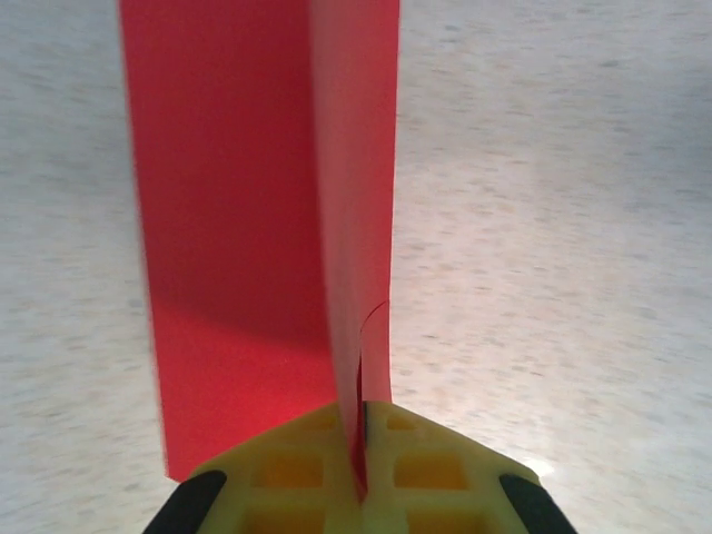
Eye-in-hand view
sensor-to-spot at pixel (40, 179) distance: 9.7 inches
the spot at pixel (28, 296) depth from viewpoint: 9.6 inches
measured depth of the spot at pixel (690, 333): 11.1 inches
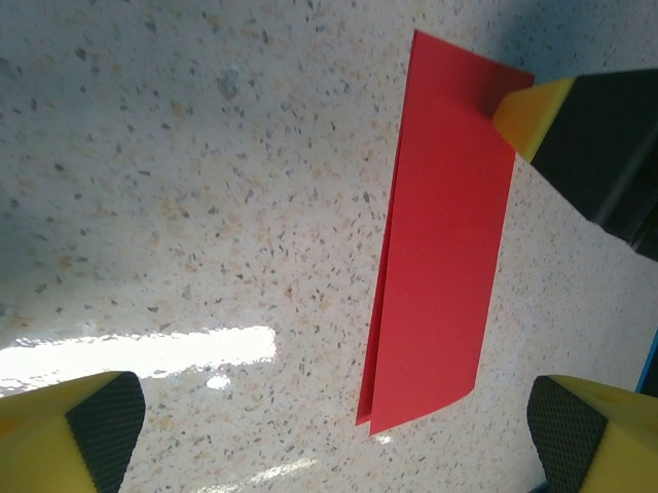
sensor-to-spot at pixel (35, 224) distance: 4.2 inches
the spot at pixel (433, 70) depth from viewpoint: 7.0 inches
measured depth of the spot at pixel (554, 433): 3.3 inches
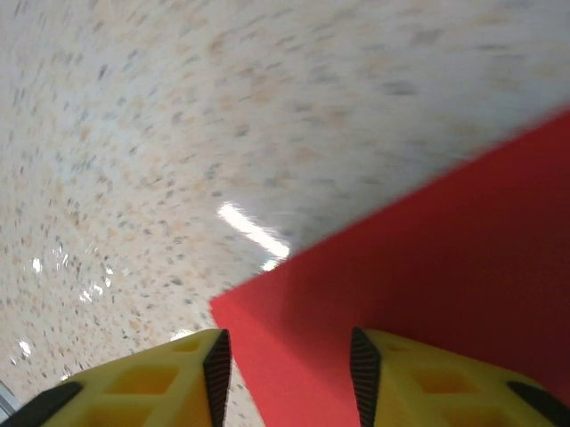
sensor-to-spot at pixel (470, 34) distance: 2.9 inches
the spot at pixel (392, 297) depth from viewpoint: 3.7 inches
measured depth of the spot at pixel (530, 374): 3.3 inches
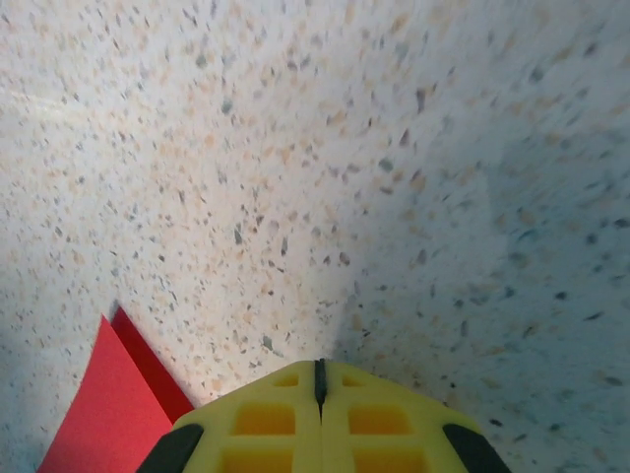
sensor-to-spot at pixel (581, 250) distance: 2.8 inches
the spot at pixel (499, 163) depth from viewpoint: 3.0 inches
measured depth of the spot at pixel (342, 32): 3.6 inches
